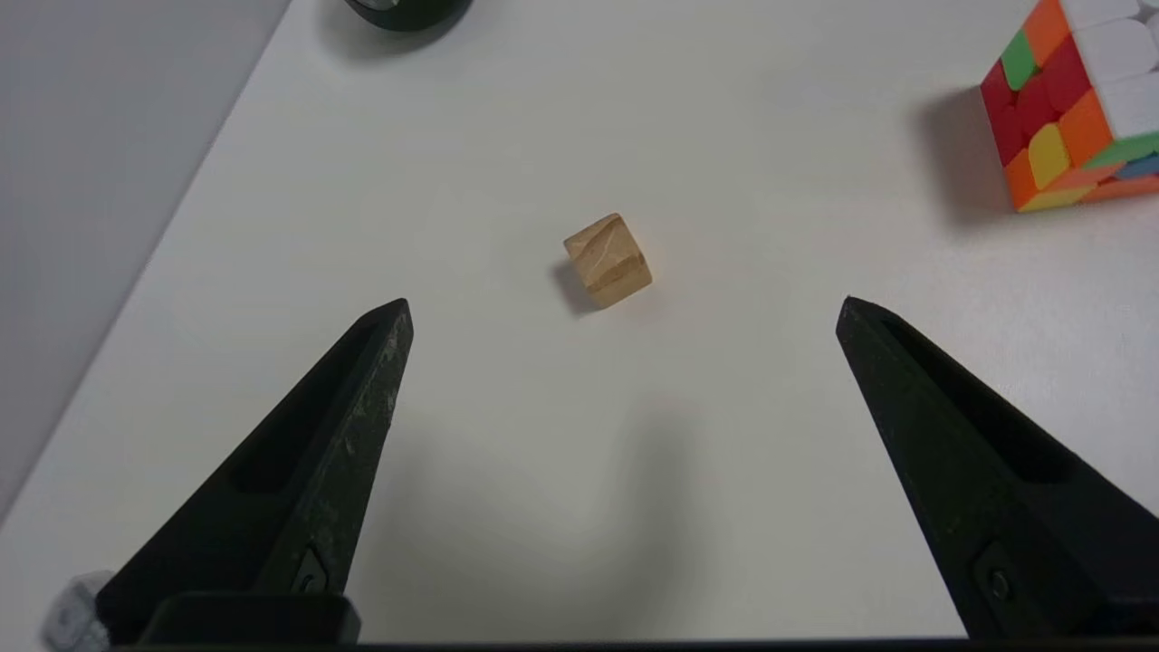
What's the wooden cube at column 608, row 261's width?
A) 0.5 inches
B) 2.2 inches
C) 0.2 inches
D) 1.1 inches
D)
